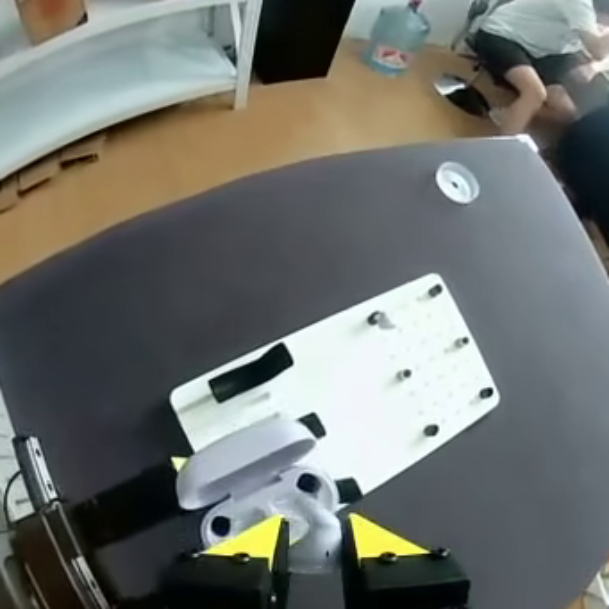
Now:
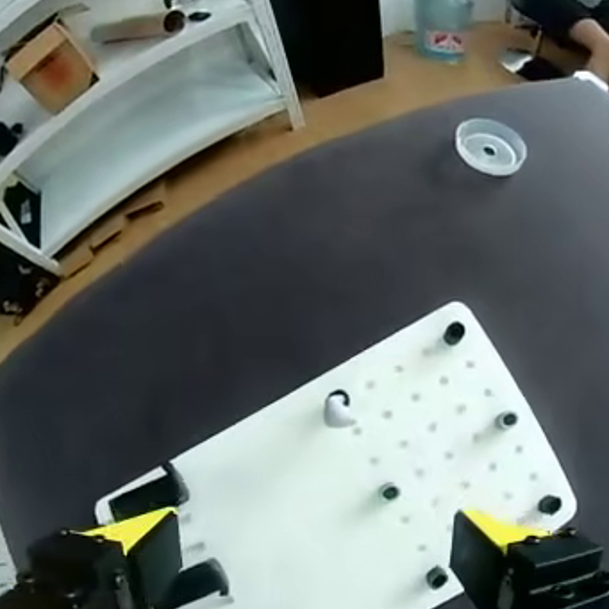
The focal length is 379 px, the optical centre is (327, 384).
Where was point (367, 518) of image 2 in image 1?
[392, 389]
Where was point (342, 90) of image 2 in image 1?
[285, 81]
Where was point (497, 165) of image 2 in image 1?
[459, 195]
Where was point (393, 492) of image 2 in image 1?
[408, 374]
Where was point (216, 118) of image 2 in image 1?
[170, 84]
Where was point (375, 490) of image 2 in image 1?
[397, 372]
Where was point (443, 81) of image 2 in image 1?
[378, 92]
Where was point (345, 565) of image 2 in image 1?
[379, 422]
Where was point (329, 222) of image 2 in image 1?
[360, 209]
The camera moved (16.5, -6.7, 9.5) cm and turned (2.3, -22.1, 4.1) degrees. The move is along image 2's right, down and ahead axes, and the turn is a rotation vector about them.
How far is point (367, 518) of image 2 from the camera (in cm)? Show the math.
Match in image 1: (392, 389)
Lens distortion: too large to triangulate
Estimated depth: about 21.0 cm
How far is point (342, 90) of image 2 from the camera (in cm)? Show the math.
Match in image 1: (285, 81)
Lens distortion: too large to triangulate
Estimated depth: about 123.8 cm
